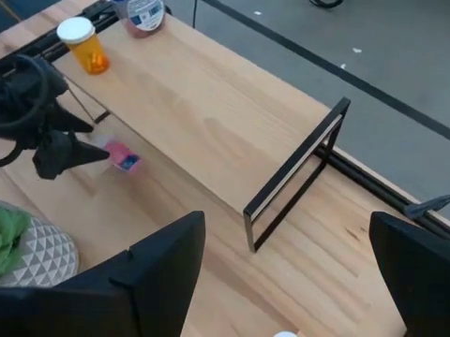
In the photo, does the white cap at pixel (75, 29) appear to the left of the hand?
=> yes
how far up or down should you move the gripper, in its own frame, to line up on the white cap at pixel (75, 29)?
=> up: 0.090 m
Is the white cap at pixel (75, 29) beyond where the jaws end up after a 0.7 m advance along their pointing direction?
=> no
